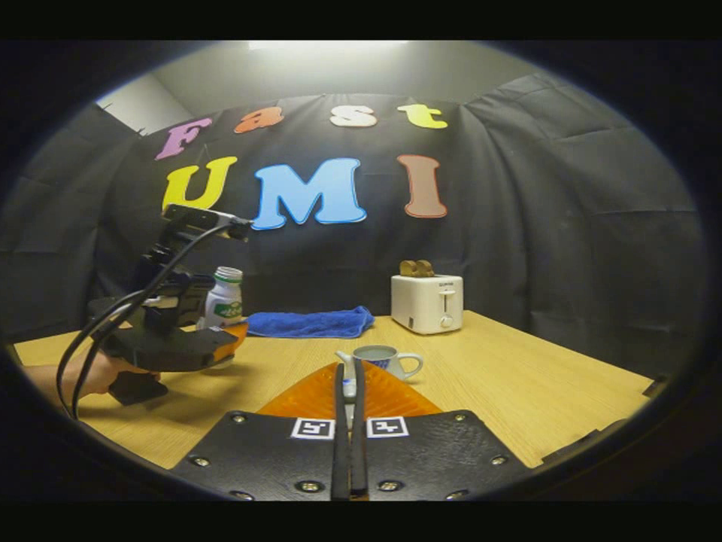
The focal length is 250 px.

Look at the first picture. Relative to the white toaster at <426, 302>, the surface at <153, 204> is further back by 17.8 cm.
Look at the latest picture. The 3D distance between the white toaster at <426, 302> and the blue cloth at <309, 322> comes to 29.0 cm.
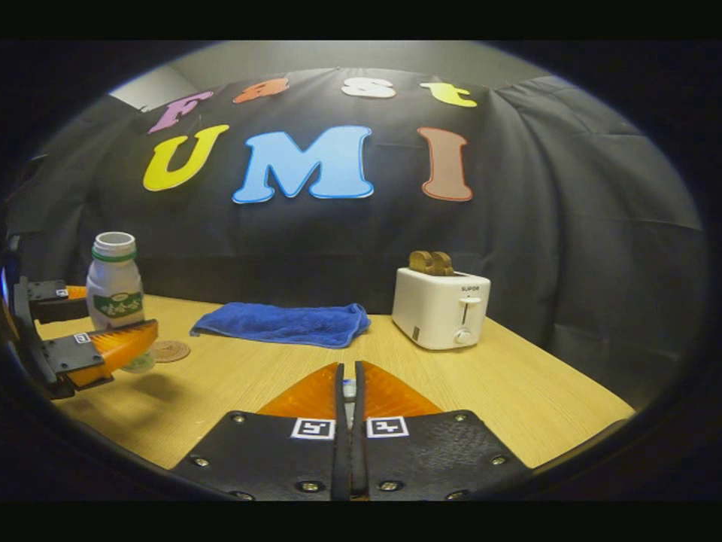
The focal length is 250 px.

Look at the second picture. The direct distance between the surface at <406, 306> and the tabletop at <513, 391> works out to 31.2 cm.
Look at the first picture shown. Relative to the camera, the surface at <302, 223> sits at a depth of 74.8 cm.
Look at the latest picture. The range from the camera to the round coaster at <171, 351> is 29.8 cm.
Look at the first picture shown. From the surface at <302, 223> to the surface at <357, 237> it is 18.4 cm.
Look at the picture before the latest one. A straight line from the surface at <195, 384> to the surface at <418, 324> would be 47.1 cm long.
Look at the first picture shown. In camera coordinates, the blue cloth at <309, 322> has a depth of 58.0 cm.
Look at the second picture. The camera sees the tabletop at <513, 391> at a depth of 24.2 cm.
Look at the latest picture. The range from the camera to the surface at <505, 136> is 57.9 cm.
